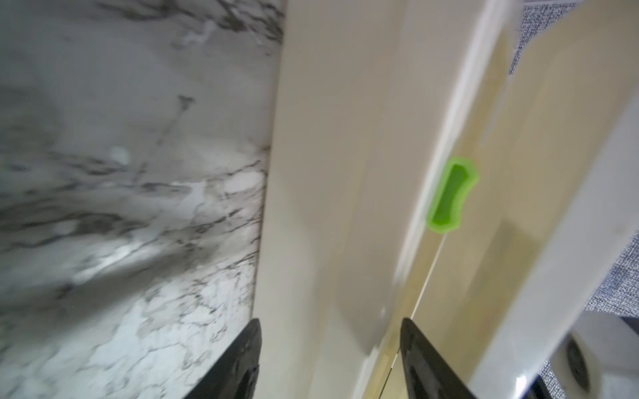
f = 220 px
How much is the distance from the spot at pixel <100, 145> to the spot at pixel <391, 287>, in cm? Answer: That's roughly 10.1 cm.
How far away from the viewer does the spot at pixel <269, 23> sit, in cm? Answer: Roughly 8.4 cm.
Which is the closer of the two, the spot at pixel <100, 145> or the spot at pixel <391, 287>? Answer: The spot at pixel <100, 145> is in front.
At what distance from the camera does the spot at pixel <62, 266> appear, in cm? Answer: The spot at pixel <62, 266> sits about 6.3 cm away.
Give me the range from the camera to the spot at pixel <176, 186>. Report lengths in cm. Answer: About 7.9 cm from the camera.
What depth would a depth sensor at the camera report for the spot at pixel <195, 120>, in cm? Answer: About 7.7 cm.
